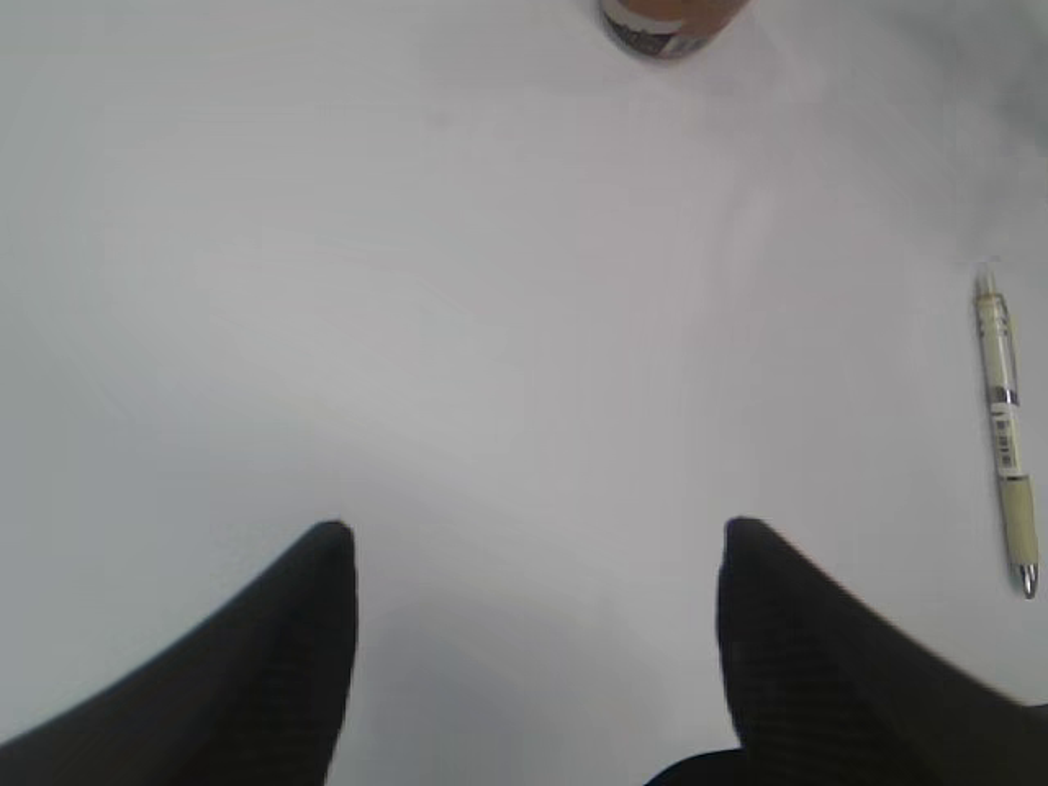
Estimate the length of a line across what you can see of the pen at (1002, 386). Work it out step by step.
True span ≈ 14.7 cm
Endpoints: (988, 267), (1027, 599)
Span in the image = √((1027 - 988)² + (599 - 267)²) = 334 px
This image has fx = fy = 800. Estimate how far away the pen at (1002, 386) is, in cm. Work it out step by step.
Depth = focal length · true span / span in the image = 800 · 14.7 / 334 = 35.2 cm
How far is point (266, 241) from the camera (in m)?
0.30
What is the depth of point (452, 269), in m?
0.31
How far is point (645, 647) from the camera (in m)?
0.32
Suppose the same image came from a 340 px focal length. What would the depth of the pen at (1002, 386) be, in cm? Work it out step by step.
Depth = focal length · true span / span in the image = 340 · 14.7 / 334 = 15.0 cm
